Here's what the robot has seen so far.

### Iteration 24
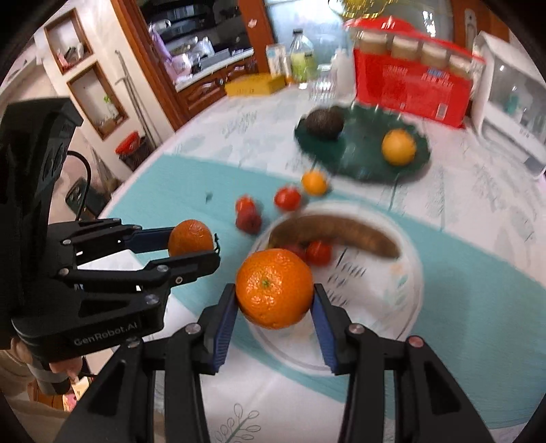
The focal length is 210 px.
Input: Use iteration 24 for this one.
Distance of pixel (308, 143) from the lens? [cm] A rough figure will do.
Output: 32 cm
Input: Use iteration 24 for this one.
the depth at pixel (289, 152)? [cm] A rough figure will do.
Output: 34 cm

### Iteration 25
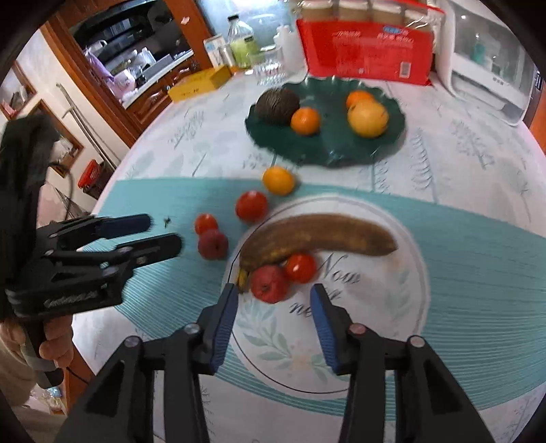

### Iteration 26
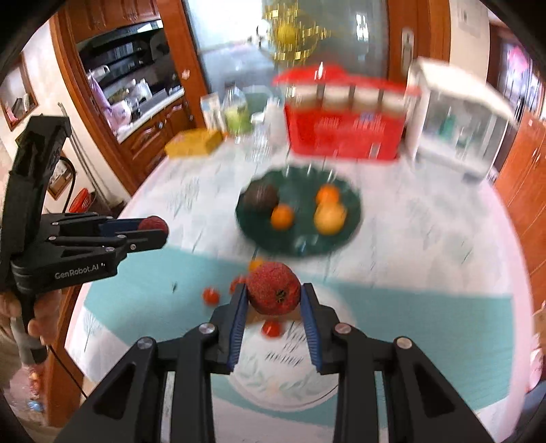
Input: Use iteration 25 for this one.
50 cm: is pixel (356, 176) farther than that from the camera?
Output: nope
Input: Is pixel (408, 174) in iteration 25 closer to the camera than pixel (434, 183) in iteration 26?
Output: yep
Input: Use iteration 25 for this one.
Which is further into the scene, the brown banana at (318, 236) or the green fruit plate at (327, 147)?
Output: the green fruit plate
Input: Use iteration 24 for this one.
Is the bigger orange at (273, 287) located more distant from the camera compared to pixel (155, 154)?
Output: nope
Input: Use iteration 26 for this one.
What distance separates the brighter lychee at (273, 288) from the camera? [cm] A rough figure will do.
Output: 11 cm
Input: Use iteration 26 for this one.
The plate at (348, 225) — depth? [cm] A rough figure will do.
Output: 35 cm
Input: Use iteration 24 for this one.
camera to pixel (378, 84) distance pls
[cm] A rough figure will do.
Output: 33 cm
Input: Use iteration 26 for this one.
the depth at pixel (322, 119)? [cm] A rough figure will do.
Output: 40 cm
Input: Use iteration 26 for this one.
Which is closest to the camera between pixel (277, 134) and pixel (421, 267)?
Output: pixel (421, 267)
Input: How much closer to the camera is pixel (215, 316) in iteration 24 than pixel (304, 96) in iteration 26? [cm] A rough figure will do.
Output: 27 cm
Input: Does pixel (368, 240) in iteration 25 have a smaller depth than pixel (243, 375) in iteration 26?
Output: yep
